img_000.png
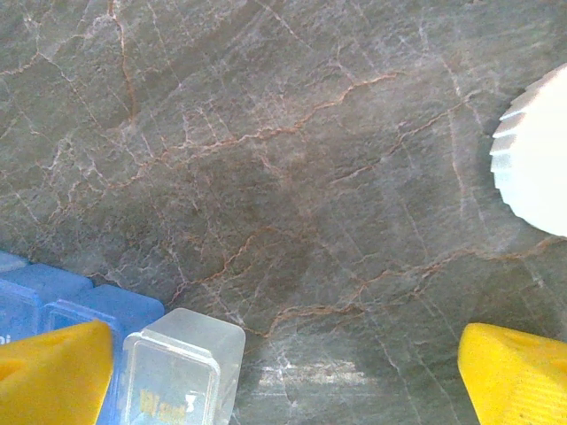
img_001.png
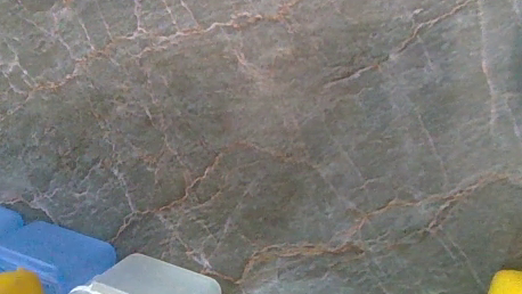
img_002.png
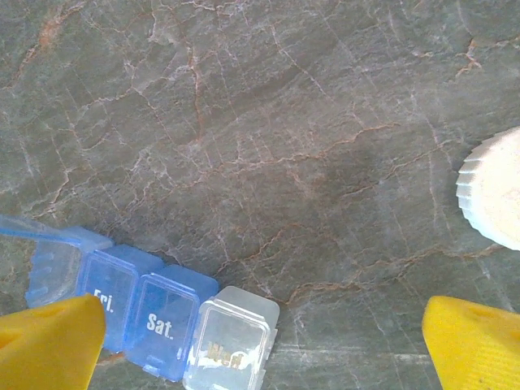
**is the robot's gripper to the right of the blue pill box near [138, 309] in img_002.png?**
Yes

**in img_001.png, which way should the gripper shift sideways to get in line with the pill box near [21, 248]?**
Left

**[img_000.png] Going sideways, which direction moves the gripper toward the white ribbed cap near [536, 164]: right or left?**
Right

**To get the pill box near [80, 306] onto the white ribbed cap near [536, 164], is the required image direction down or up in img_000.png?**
Up

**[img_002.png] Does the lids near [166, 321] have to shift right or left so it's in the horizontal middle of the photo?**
Right

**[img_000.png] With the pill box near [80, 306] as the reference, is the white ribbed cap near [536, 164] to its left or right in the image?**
Right

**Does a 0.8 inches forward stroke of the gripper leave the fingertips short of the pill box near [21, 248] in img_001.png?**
No

